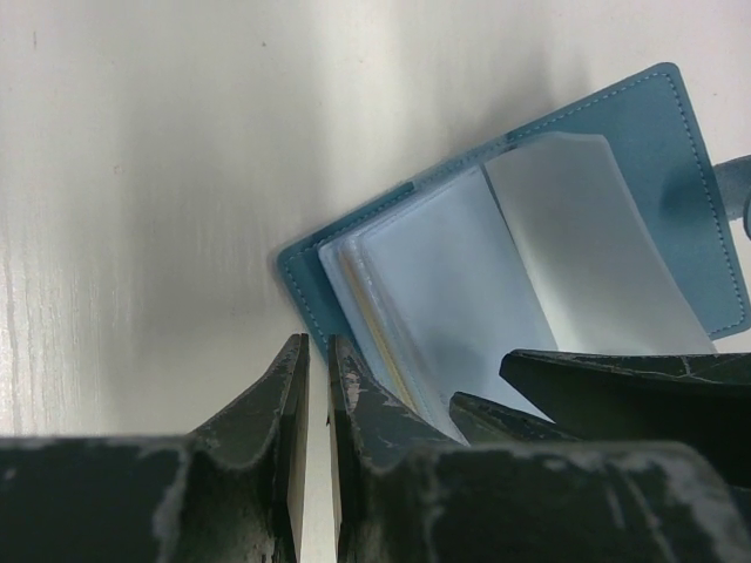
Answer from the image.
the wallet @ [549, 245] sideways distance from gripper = right: 3.1in
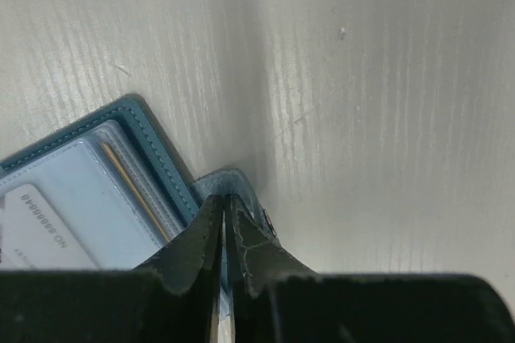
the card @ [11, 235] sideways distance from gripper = left: 3.0in
